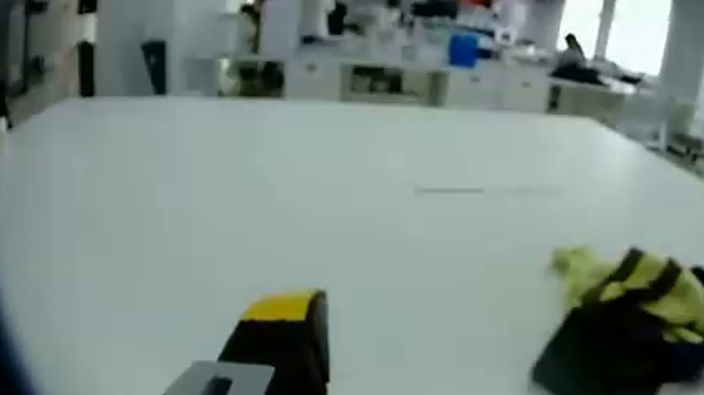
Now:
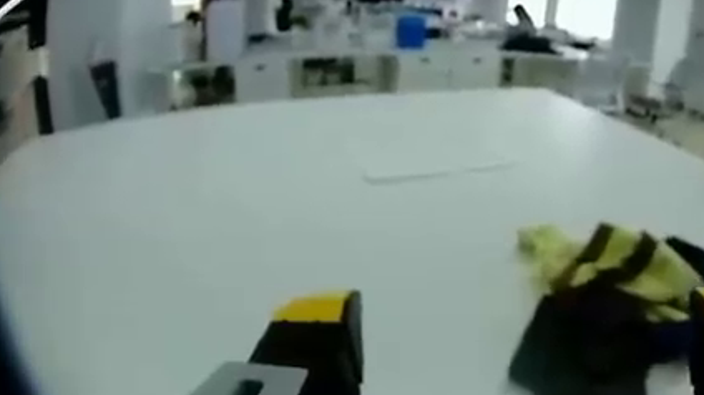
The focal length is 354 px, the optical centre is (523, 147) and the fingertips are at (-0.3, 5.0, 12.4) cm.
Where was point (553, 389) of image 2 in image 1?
out of view
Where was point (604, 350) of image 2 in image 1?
[622, 363]
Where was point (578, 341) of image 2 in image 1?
[600, 352]
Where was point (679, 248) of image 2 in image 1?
[702, 277]
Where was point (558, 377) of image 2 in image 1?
[578, 385]
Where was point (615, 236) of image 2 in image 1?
[643, 260]
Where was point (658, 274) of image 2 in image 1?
[680, 298]
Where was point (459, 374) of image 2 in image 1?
[484, 373]
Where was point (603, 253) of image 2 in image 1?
[631, 274]
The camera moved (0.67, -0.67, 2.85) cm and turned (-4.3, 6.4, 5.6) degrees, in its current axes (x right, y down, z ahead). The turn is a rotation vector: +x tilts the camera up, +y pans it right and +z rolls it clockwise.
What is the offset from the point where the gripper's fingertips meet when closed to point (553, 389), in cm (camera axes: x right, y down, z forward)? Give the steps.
Match in image 1: out of view, so can't triangulate
Depth by eye ≈ 22.9 cm
Right of the camera ≈ 2.3 cm
Down from the camera ≈ 18.9 cm
From the fingertips = (right, down, depth) − fingertips = (2.3, 18.9, 22.9) − (-0.3, 5.0, 12.4) = (2.6, 13.9, 10.5) cm
Between the fingers? no
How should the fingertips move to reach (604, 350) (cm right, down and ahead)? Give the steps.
Match in image 1: (622, 363)
Lens distortion: too large to triangulate
Depth by eye ≈ 24.3 cm
Right of the camera ≈ 6.4 cm
Down from the camera ≈ 16.1 cm
From the fingertips = (right, down, depth) − fingertips = (6.4, 16.1, 24.3) − (-0.3, 5.0, 12.4) = (6.7, 11.1, 11.9) cm
Between the fingers? no
